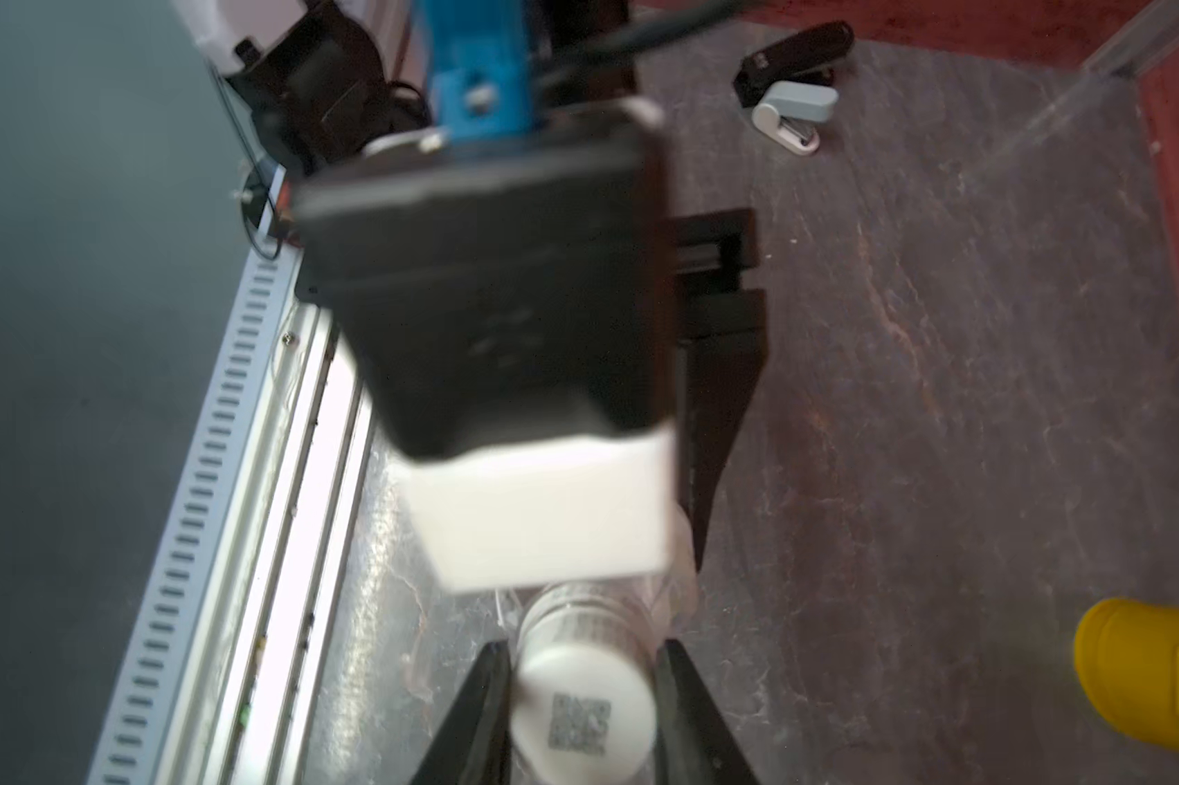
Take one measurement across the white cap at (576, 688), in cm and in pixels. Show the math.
True size ≈ 2.6 cm
Edges: (515, 683), (653, 696)
Apparent size = sqrt((653 - 515)^2 + (696 - 683)^2) = 139 px
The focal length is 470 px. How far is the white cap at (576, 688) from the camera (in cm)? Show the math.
Distance from the camera = focal length * true size / apparent size = 470 * 2.6 / 139 = 8.8 cm
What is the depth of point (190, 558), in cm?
34.0
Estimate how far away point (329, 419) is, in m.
0.370
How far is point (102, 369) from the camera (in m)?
0.366
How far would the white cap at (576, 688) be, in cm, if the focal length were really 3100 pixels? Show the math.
Distance from the camera = focal length * true size / apparent size = 3100 * 2.6 / 139 = 58.0 cm
